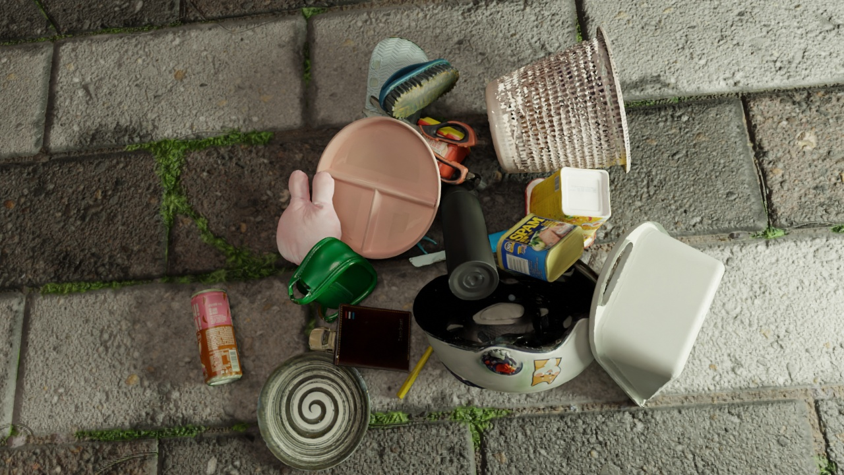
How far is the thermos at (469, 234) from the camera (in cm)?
90.1
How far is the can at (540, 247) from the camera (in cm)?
86.0
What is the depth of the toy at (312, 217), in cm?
99.4
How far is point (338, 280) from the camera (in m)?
0.91
